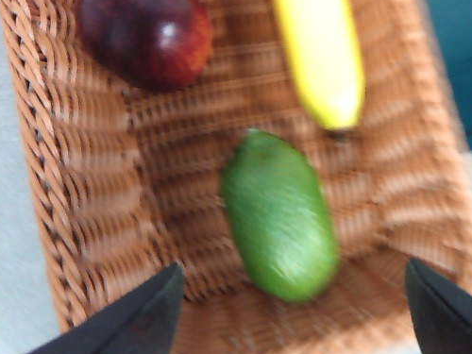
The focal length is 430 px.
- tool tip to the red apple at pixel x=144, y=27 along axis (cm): 10.3
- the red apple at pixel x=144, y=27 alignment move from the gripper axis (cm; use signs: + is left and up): 7.0, 6.3
